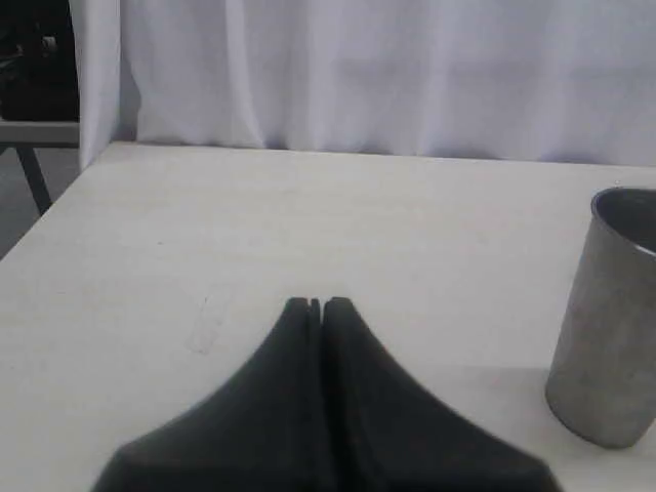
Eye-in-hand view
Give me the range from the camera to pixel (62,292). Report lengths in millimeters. 415 millimeters
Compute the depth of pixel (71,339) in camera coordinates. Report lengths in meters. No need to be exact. 0.37 meters
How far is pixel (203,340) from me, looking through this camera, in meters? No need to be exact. 0.38 meters
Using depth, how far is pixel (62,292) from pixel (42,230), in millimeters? 109 millimeters
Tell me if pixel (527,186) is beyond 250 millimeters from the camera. yes
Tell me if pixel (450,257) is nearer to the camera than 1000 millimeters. yes
